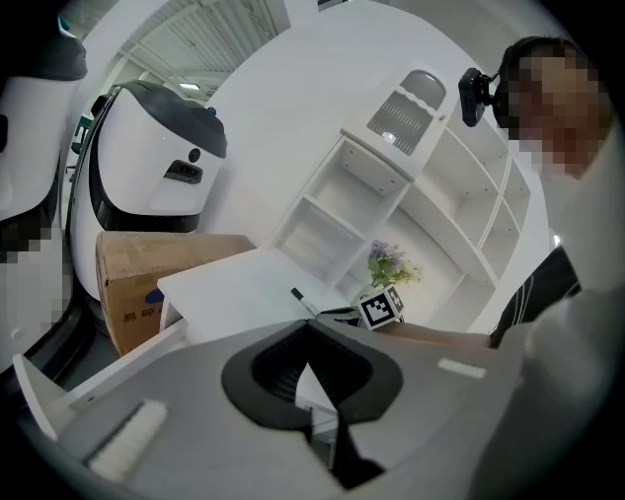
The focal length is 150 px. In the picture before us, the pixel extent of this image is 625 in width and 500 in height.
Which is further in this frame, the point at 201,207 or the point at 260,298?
the point at 201,207

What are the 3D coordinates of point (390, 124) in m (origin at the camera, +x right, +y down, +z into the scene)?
(0.275, -0.435, 0.392)

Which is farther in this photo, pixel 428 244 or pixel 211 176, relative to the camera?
pixel 428 244

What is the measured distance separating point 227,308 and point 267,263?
0.788 feet

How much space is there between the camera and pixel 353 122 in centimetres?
40.5

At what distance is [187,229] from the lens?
1.910 feet

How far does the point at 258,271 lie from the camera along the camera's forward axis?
0.392 m

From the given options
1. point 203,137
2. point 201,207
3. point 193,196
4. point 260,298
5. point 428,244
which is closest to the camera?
point 260,298

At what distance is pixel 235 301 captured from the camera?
25.3 centimetres

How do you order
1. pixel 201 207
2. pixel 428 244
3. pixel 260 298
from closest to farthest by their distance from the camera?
pixel 260 298 < pixel 201 207 < pixel 428 244

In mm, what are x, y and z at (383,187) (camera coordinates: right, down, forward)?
(301, -261, 568)

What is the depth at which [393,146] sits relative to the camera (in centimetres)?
40.3

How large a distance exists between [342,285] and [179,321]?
2.184ft

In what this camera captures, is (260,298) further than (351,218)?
No

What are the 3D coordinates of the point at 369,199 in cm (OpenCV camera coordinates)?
(27.8, -24.3, 67.7)

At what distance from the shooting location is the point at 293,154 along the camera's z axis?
693 mm

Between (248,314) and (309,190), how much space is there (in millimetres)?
421

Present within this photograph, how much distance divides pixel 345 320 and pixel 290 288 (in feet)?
0.606

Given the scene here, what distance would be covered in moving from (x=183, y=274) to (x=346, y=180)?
72.2 centimetres

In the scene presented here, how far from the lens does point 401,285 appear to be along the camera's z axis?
0.721 meters

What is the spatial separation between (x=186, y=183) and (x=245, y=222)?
370 millimetres

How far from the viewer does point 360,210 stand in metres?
0.692

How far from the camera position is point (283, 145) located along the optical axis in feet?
2.268
